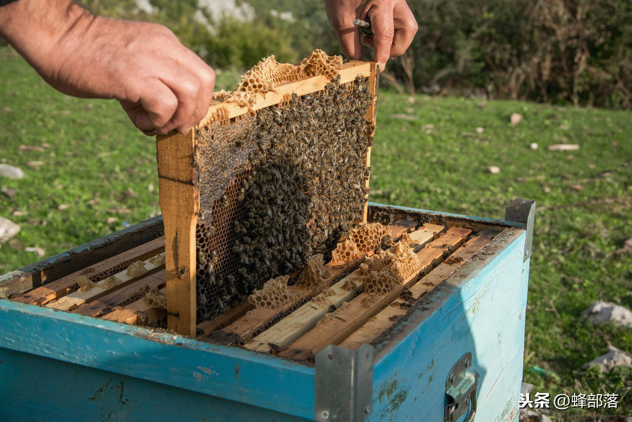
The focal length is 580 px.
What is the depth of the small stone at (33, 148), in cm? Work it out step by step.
Edges: (18, 147), (45, 149)
Real span ≈ 31.1 cm
Apparent span = sqrt((45 - 18)^2 + (149 - 147)^2) = 27 px
Depth = focal length * real span / apparent span = 580 * 31.1 / 27 = 668.1 cm
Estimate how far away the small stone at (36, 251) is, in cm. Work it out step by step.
Edges: (25, 247), (45, 254)
Real span ≈ 16.4 cm
Apparent span = sqrt((45 - 25)^2 + (254 - 247)^2) = 21 px
Depth = focal length * real span / apparent span = 580 * 16.4 / 21 = 453.0 cm
